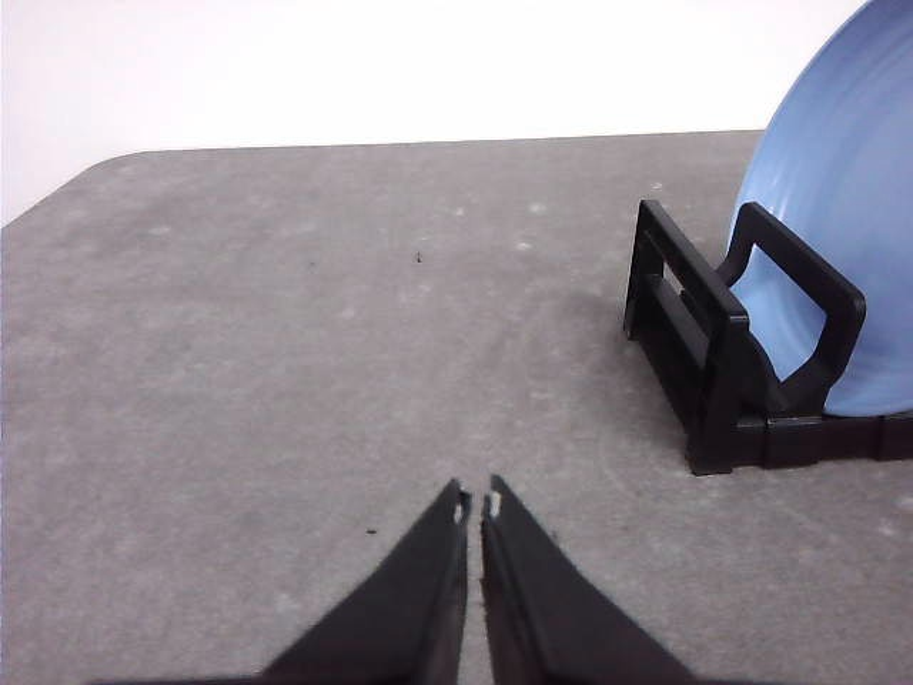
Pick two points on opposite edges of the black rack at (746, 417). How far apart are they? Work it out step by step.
True size ≈ 13.1 cm
Edge pixels: (754, 203), (776, 467)
Size in the image = sqrt((776 - 754)^2 + (467 - 203)^2) = 265 px
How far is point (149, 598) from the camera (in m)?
0.236
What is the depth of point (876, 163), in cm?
32.0
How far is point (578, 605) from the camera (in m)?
0.080
